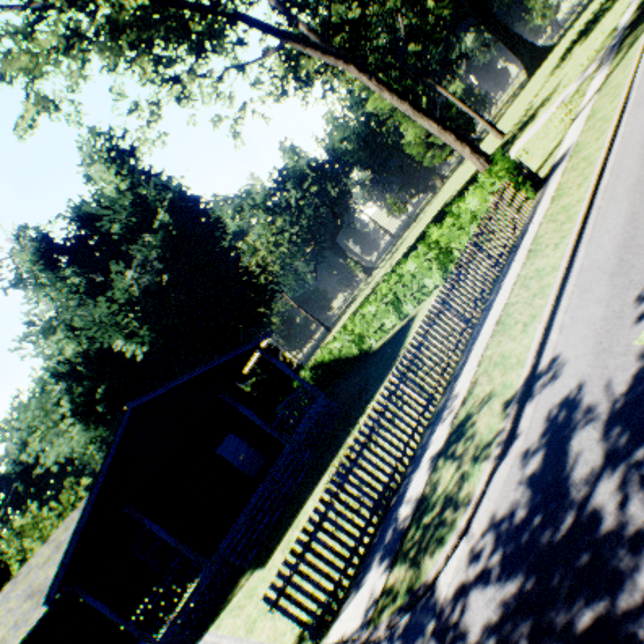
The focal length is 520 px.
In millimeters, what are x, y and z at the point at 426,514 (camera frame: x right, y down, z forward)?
(1714, 3016, 8367)

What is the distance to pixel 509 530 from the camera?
619 cm

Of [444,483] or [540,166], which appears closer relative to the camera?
[444,483]

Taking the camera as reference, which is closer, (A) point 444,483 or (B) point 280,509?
(A) point 444,483

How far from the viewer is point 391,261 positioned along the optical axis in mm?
67459

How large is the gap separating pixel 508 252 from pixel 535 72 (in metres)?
66.8

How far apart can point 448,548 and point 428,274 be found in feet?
49.1

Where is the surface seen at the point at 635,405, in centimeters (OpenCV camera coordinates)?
(350, 93, 546)

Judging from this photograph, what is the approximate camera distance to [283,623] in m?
11.6

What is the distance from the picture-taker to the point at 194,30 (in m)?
22.5

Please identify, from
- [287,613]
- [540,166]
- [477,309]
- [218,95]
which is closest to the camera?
[287,613]

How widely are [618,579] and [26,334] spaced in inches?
1798

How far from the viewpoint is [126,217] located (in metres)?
36.5

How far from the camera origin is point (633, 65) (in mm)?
15841

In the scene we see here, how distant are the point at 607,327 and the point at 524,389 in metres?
1.67

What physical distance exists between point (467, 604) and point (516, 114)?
51.3m

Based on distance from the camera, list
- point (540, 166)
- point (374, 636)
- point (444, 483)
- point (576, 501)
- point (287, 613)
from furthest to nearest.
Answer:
point (540, 166) → point (287, 613) → point (444, 483) → point (374, 636) → point (576, 501)

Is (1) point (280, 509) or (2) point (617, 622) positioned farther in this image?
(1) point (280, 509)

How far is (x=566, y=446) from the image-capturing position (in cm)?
617

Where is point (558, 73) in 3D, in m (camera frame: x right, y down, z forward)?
(18.98, -19.94, 37.92)

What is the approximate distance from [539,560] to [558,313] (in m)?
4.86

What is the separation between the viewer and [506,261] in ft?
46.3

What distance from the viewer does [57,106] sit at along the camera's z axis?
2300 centimetres
